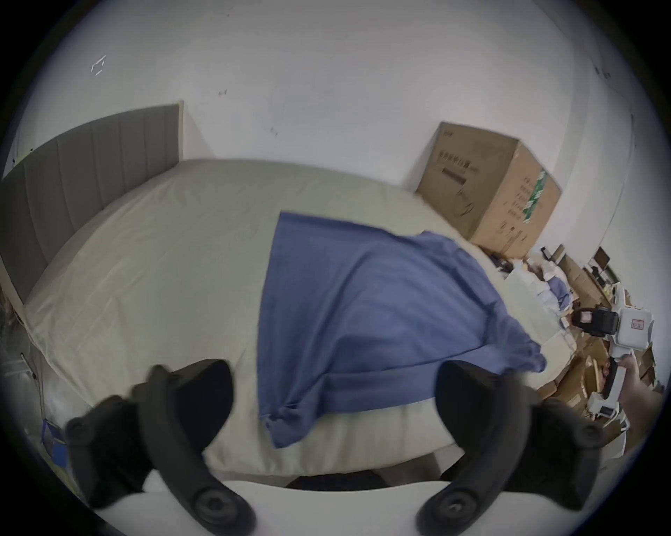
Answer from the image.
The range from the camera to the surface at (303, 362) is 224 mm.
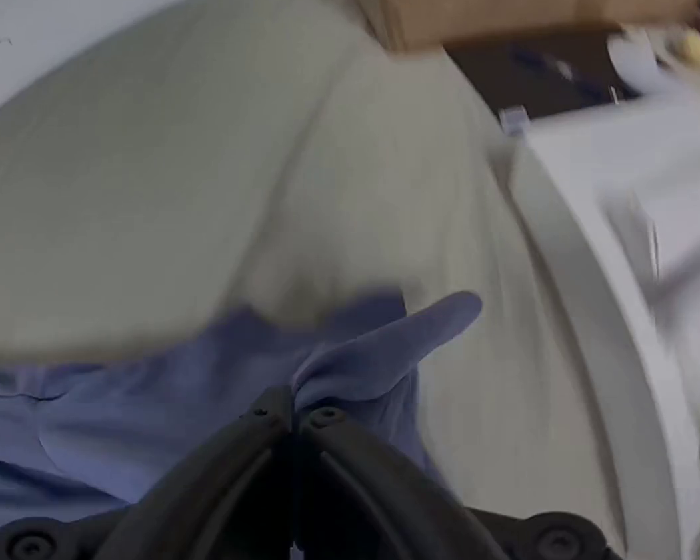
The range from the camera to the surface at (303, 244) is 282 mm.
